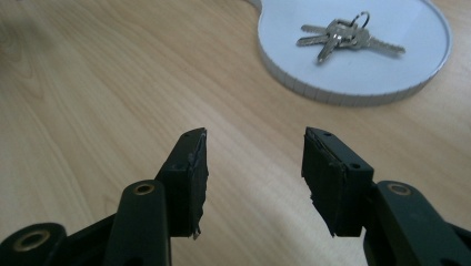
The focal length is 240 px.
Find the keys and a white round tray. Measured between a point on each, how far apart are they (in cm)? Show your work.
Keys: at (346, 38), depth: about 21.0 cm
White round tray: at (356, 91), depth: about 19.0 cm
Offset in the image plane: about 5.0 cm
Depth offset = 21.0 - 19.0 = 2.0 cm
Straight-line distance = sqrt(offset in the image plane^2 + depth offset^2) = sqrt(5.0^2 + 2.0^2) = 5.4 cm
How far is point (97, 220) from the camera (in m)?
0.175
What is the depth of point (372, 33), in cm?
22.2
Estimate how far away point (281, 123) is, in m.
0.198
